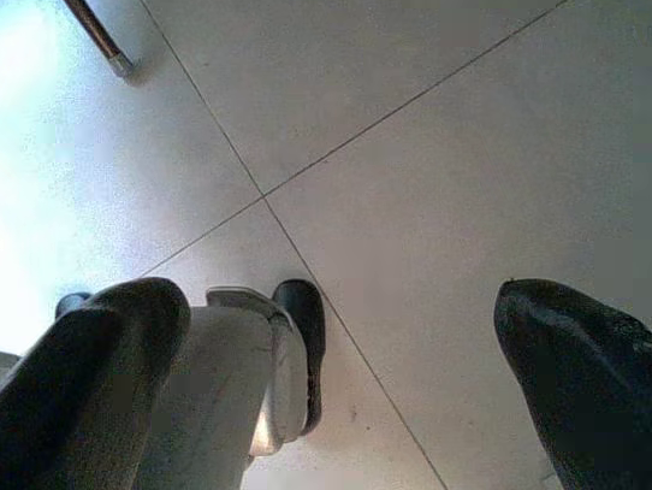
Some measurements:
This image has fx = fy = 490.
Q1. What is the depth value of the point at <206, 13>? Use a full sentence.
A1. From the lens, the point at <206, 13> is about 616 millimeters away.

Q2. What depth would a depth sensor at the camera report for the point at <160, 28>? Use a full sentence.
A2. The scene depth at the point at <160, 28> is 619 millimeters.

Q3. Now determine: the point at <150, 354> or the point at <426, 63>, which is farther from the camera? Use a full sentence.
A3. Of the point at <150, 354> and the point at <426, 63>, the more distant from the viewpoint is the point at <426, 63>.

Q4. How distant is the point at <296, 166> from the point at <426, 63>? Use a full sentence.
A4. Between the point at <426, 63> and the point at <296, 166>, the distance is 205 millimeters.

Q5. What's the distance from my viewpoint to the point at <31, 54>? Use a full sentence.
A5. The scene depth at the point at <31, 54> is 633 millimeters.

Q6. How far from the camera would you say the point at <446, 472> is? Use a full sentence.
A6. Measured from the camera, the point at <446, 472> is 600 millimeters away.

